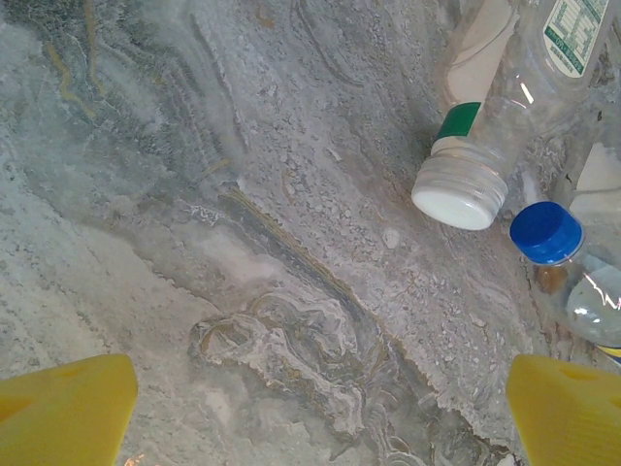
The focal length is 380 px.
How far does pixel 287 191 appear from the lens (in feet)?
0.578

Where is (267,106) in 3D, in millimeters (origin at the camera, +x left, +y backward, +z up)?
(21, -171, 57)

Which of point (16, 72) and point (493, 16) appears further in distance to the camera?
point (493, 16)

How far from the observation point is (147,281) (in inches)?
5.99

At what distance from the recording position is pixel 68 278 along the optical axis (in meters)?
0.141

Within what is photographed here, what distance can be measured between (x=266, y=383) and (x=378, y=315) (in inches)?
2.63

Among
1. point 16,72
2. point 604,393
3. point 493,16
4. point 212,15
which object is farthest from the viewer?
point 493,16

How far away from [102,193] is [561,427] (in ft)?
0.515

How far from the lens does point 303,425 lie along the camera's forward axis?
18.3 centimetres

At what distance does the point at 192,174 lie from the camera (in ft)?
0.519

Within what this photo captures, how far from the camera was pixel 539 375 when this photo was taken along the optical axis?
0.081 metres

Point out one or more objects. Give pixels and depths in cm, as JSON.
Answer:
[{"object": "white-capped bottle", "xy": [466, 185], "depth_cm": 16.5}, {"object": "blue-capped bottle", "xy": [548, 234], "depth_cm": 18.7}]

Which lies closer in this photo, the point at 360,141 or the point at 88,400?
the point at 88,400

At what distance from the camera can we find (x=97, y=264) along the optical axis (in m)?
0.145

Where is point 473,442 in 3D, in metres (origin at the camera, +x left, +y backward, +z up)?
(-0.097, -0.233, -0.129)

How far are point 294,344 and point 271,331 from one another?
0.014 metres

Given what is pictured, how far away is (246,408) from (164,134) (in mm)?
124

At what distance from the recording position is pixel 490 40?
0.185m
